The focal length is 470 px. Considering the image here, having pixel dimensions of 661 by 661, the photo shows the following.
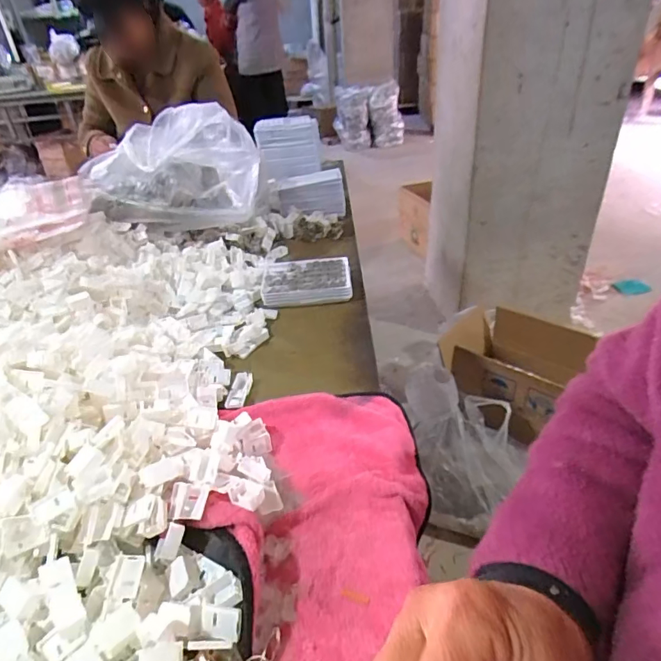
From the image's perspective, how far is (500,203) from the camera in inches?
57.68

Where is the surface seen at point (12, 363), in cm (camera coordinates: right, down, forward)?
(-28.1, 2.9, 41.4)

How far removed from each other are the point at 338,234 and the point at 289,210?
0.359 feet

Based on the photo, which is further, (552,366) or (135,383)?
(552,366)

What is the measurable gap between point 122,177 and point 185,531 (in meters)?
0.62

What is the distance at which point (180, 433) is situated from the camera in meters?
0.41

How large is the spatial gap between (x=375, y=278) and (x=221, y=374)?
1.76 metres

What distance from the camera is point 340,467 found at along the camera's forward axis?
43.5 cm

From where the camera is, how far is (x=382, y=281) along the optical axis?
87.48 inches

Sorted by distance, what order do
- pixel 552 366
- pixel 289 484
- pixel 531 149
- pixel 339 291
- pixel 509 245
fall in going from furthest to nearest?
pixel 509 245
pixel 531 149
pixel 552 366
pixel 339 291
pixel 289 484

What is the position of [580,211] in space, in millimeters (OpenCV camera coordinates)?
(859, -410, 1608)

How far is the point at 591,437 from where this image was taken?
31.4cm

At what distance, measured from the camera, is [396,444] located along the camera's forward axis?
1.458 feet

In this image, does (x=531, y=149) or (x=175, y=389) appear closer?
(x=175, y=389)

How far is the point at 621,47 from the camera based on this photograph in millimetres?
1425

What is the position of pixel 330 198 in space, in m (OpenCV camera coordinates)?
(0.001, -0.262, 0.926)

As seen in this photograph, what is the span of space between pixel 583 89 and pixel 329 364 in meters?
1.41

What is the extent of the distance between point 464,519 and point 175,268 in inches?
34.09

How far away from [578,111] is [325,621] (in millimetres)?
1624

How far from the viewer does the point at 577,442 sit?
31.6cm

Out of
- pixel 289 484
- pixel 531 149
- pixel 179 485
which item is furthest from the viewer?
pixel 531 149

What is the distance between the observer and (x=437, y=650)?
18.6cm

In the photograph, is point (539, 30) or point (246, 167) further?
point (539, 30)
